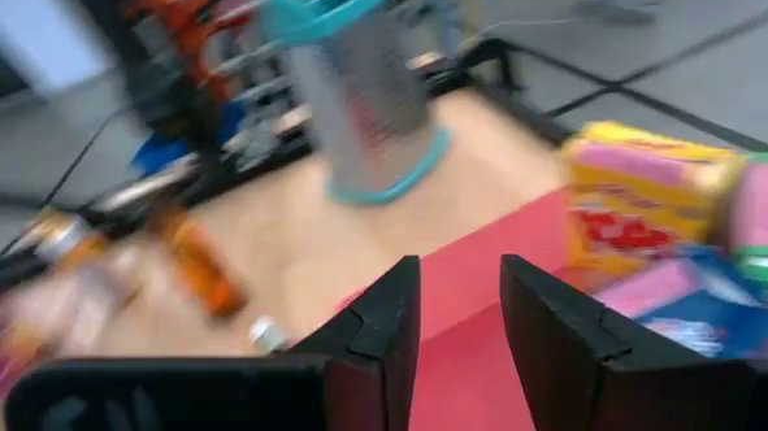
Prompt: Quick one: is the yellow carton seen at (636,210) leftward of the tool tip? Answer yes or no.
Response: no

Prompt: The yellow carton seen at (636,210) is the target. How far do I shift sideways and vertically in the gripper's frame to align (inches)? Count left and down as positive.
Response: (-4.1, 1.0)

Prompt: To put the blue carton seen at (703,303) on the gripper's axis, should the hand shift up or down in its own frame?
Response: down

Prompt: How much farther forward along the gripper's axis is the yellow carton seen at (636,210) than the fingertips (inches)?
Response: 4.2

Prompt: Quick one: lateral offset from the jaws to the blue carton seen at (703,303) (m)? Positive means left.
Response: -0.090

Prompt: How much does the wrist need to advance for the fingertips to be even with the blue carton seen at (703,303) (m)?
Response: 0.029

